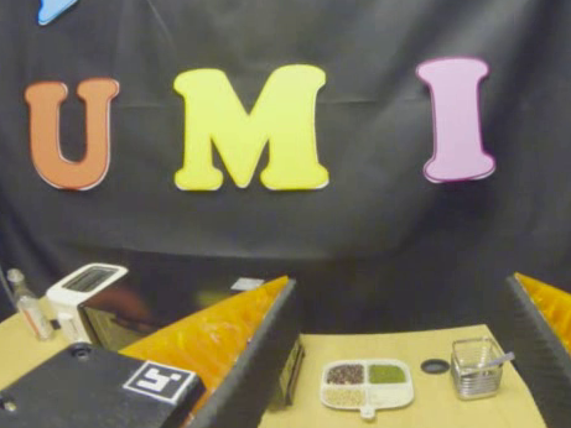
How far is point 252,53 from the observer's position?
83.0 centimetres

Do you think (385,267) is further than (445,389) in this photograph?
Yes

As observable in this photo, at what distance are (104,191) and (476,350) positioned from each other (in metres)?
0.932

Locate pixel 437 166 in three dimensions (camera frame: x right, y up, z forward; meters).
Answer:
(0.321, 0.112, 0.797)

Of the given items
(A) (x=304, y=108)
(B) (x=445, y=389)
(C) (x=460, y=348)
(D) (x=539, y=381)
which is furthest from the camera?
(A) (x=304, y=108)

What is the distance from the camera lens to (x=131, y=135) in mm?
905

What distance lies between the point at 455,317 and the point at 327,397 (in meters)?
0.427

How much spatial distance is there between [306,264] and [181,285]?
287 millimetres

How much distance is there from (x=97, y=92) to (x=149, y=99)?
16.5 centimetres

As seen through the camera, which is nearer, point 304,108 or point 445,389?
point 445,389

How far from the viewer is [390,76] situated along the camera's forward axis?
2.563 ft

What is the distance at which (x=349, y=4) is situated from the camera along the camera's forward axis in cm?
76.2

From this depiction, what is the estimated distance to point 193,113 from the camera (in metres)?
0.880

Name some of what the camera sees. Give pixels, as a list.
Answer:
- clear square glass holder (477,366)
- small bottle (31,311)
- toaster oven (123,314)

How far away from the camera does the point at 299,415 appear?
612 millimetres

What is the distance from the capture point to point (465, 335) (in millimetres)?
780

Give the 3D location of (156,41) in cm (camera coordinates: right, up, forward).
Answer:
(-34.1, 44.0, 84.7)

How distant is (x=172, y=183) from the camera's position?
0.916m
